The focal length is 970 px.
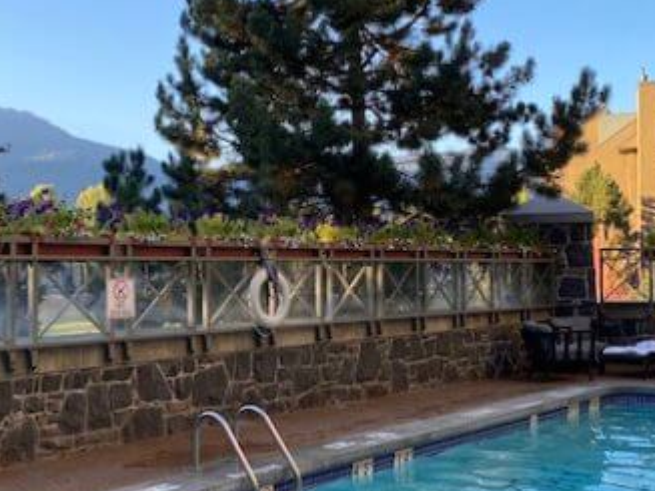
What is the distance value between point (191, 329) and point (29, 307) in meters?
2.01

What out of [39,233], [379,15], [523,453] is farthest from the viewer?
[379,15]

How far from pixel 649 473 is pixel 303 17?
938 centimetres

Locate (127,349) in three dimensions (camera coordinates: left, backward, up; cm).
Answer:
(179, -855, -93)

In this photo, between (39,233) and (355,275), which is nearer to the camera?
(39,233)

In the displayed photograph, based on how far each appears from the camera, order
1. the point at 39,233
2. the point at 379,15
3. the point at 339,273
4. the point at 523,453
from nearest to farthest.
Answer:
1. the point at 39,233
2. the point at 523,453
3. the point at 339,273
4. the point at 379,15

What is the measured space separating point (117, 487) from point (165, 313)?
260 centimetres

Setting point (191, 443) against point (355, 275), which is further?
point (355, 275)

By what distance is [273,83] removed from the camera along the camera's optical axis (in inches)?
611

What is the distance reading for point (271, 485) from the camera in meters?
7.21

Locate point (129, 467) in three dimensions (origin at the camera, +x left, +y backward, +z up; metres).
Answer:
(1.54, -7.40, -1.73)

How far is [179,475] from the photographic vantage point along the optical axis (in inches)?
278

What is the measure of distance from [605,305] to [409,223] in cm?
363

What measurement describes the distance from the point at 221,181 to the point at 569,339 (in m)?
6.52

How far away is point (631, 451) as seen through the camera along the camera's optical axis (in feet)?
32.0

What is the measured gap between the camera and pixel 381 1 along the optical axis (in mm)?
15442

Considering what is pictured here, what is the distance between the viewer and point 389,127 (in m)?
15.9

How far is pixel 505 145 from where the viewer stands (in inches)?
629

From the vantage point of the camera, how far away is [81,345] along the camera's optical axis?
8104 mm

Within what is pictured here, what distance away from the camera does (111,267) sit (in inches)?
332

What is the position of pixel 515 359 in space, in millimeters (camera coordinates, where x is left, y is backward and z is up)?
(-2799, -14983, -1722)

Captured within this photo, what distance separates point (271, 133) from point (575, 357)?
18.0ft

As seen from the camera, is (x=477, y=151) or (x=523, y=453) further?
(x=477, y=151)
